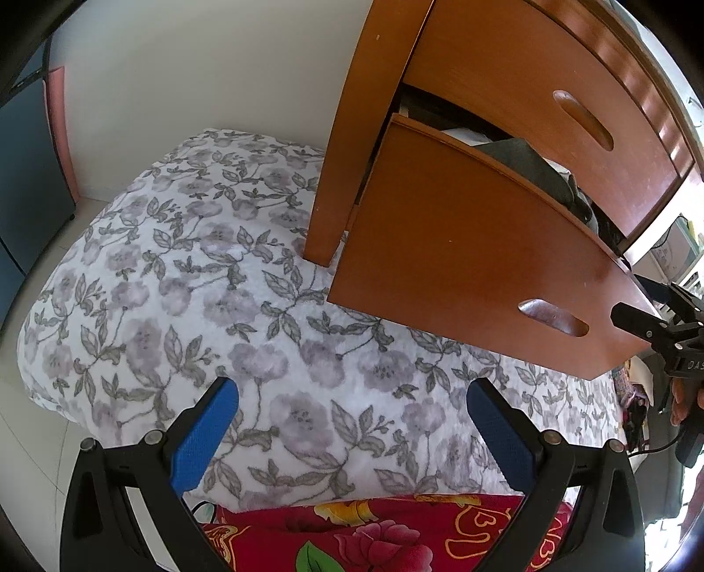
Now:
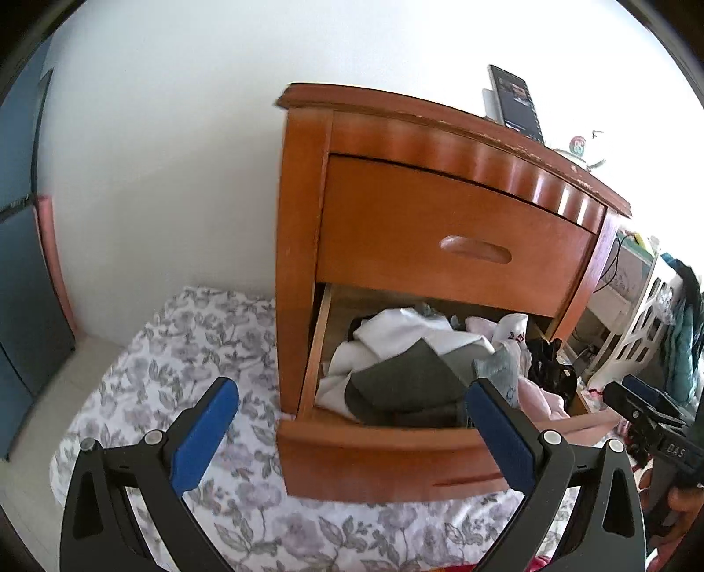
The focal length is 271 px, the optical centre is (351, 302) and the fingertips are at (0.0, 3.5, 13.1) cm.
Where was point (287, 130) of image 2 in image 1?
out of view
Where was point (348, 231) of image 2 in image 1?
[459, 38]
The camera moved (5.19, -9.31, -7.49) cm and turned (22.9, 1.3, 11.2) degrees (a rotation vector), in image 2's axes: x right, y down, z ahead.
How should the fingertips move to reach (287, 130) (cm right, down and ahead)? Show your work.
Match in image 1: out of view, so can't triangulate
Depth ≈ 22.2 cm
Right of the camera ≈ -6.2 cm
Down from the camera ≈ -16.9 cm
From the fingertips = (right, down, depth) − fingertips = (-6.2, -16.9, 22.2) − (0.0, 3.5, 13.1) = (-6.2, -20.4, 9.1) cm
Between the fingers? no
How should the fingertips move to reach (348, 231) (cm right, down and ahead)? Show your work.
Match in image 1: (459, 38)
Lens distortion: too large to triangulate
Depth ≈ 28.9 cm
Right of the camera = (x − centre x) × depth / focal length = (348 − 351) × 28.9 / 271 = -0.3 cm
Down from the camera = (y − centre y) × depth / focal length = (231 − 302) × 28.9 / 271 = -7.6 cm
From the fingertips = (right, down, depth) − fingertips = (-0.3, -7.6, 28.9) − (0.0, 3.5, 13.1) = (-0.3, -11.1, 15.8) cm
Between the fingers? no
